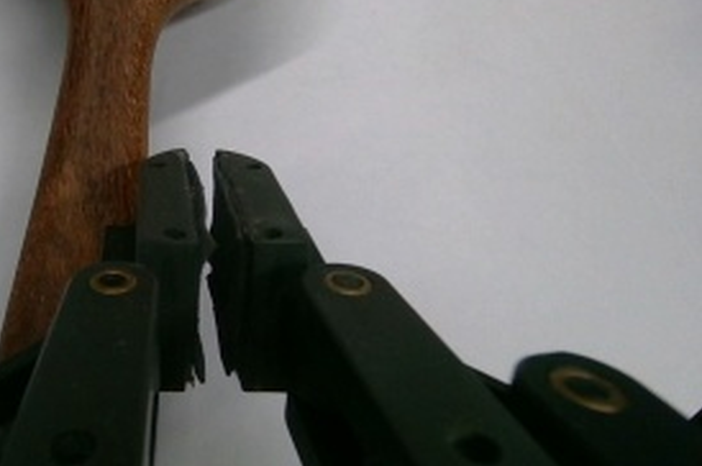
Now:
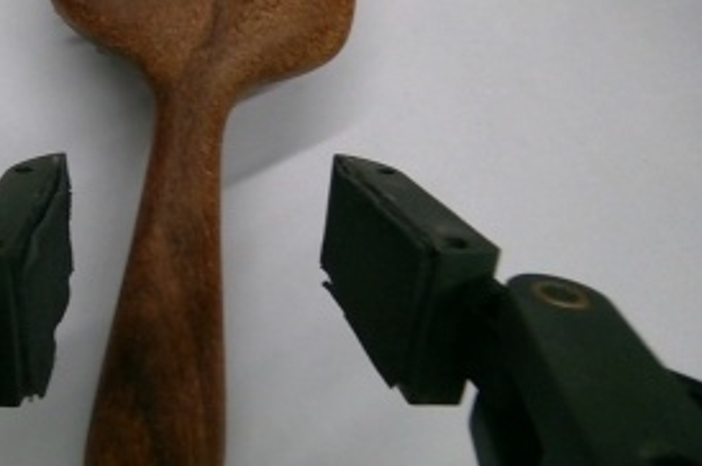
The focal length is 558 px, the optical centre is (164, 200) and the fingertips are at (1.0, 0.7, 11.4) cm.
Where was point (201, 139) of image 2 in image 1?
[124, 59]
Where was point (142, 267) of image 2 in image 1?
[49, 214]
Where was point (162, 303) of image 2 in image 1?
[72, 257]
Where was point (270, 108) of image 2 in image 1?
[215, 26]
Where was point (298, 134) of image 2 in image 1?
[250, 56]
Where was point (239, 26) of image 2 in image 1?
out of view
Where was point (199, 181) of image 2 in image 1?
[121, 111]
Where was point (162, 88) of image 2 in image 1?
out of view
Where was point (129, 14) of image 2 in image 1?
out of view
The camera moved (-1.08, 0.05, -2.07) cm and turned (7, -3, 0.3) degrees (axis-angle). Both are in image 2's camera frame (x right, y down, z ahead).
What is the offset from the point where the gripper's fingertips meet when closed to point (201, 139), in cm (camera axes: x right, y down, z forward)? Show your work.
Match in image 1: (124, 59)
Lens distortion: small
With the camera's turn undone = (124, 59) rotated by (-7, 3, -0.3) degrees = (153, 130)
Disparity in x = 153 - 201 = -48 px
Pixels from centre = 153 - 164 = -11 px
Depth = (focal length · move right - pixels from centre · move ahead) / disparity = (558 · (-1.08) - (-11) · (-2.07)) / (-48) = (-602.64 - 22.77) / (-48) = -625.41 / (-48) = 13.0 cm
Right of the camera = (x - centre x) · depth / focal length = (201 - 164) · 13.0 / 558 = 0.9 cm
Down from the camera = (y - centre y) · depth / focal length = (139 - 200) · 13.0 / 558 = -1.4 cm
From the fingertips = (right, down, depth) - fingertips = (0.9, -1.4, 13.0) - (1.0, 0.7, 11.4) = (-0.1, -2.1, 1.6) cm
Between the fingers? no
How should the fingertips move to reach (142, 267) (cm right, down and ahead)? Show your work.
Match in image 1: (49, 214)
Lens distortion: small
With the camera's turn undone = (49, 214) rotated by (-7, 3, -0.3) degrees = (78, 283)
Disparity in x = 78 - 142 = -64 px
Pixels from centre = 78 - 164 = -86 px
Depth = (focal length · move right - pixels from centre · move ahead) / disparity = (558 · (-1.08) - (-86) · (-2.07)) / (-64) = (-602.64 - 178.02) / (-64) = -780.66 / (-64) = 12.2 cm
Right of the camera = (x - centre x) · depth / focal length = (142 - 164) · 12.2 / 558 = -0.5 cm
Down from the camera = (y - centre y) · depth / focal length = (267 - 200) · 12.2 / 558 = 1.5 cm
From the fingertips = (right, down, depth) - fingertips = (-0.5, 1.5, 12.2) - (1.0, 0.7, 11.4) = (-1.5, 0.8, 0.8) cm
Between the fingers? maybe
